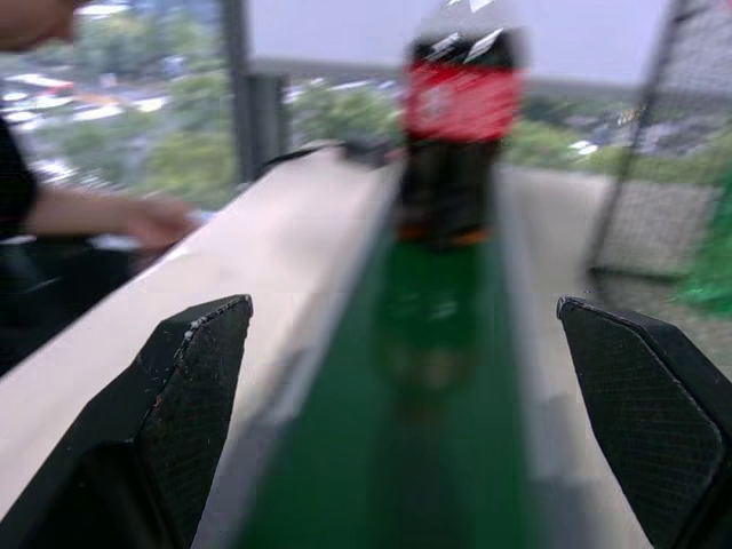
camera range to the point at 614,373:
8.0 centimeters.
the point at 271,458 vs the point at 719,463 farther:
The point at 271,458.
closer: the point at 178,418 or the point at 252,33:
The point at 178,418.
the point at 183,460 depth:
6.7 centimeters.
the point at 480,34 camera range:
22.5 centimeters.
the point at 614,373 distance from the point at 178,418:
7.3 centimeters.
